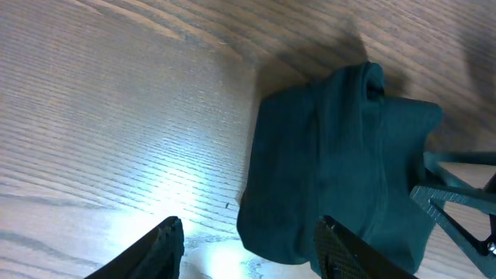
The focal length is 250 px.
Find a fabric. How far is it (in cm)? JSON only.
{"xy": [336, 162], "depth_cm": 20.4}
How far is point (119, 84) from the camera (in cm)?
23.9
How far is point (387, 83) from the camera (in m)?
0.272
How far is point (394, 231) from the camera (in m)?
0.233
